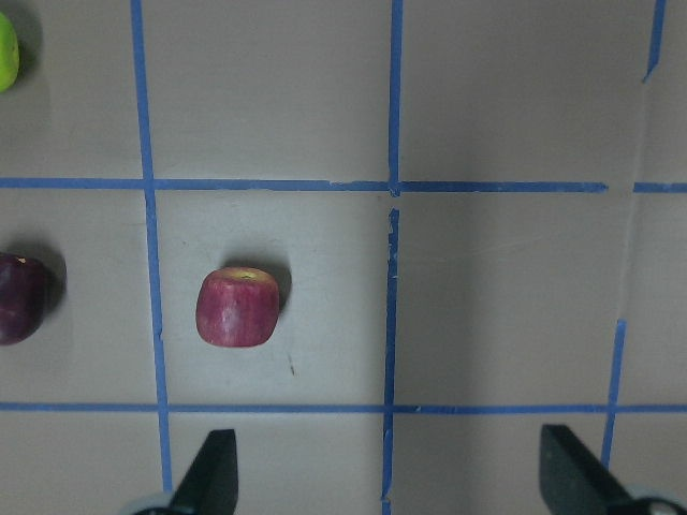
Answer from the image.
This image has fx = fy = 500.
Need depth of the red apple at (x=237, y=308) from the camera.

44.3 cm

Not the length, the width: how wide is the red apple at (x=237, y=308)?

7.3 cm

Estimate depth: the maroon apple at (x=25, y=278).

46.6 cm

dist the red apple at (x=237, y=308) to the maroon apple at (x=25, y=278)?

20.7 cm

